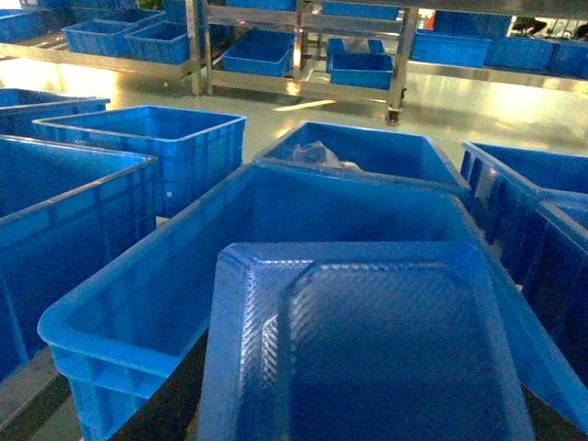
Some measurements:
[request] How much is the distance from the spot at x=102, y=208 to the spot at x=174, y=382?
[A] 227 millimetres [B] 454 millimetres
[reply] B
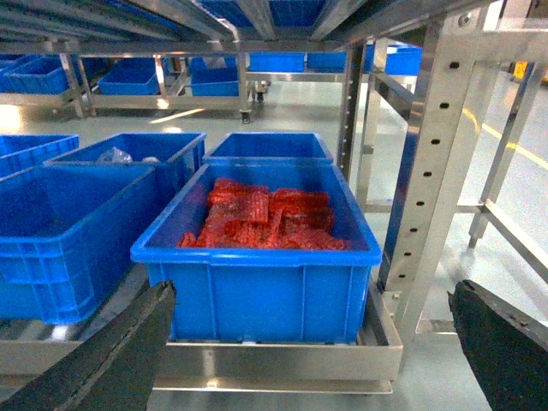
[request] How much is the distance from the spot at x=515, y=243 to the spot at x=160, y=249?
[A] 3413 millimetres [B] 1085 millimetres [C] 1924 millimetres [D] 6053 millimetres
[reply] B
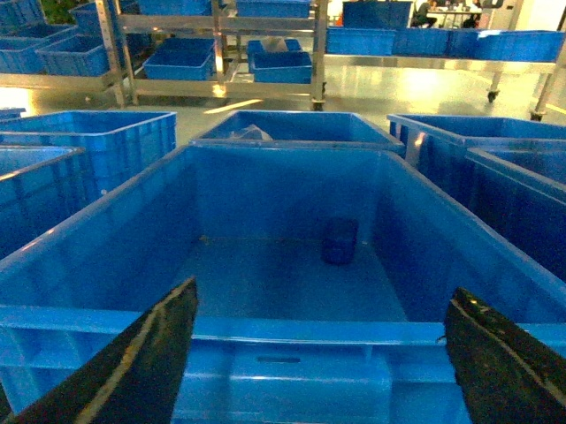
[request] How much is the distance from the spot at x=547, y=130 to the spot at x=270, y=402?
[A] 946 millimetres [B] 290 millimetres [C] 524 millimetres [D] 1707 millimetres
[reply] A
